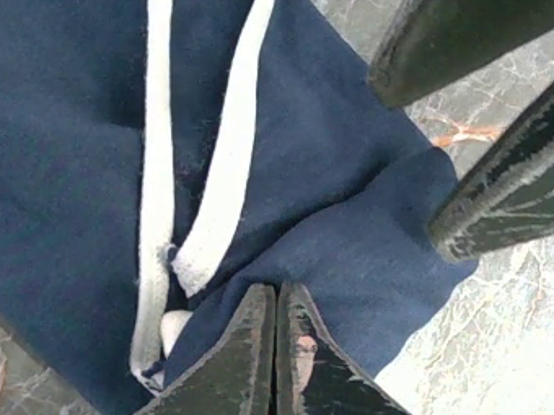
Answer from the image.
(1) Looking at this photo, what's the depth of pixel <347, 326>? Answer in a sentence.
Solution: From the lens, pixel <347, 326> is about 15.2 cm away.
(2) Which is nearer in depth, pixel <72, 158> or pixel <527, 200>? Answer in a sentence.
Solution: Of pixel <72, 158> and pixel <527, 200>, the shallower in depth is pixel <527, 200>.
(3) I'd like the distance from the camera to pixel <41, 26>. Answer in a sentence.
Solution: The camera is separated from pixel <41, 26> by 14.9 cm.
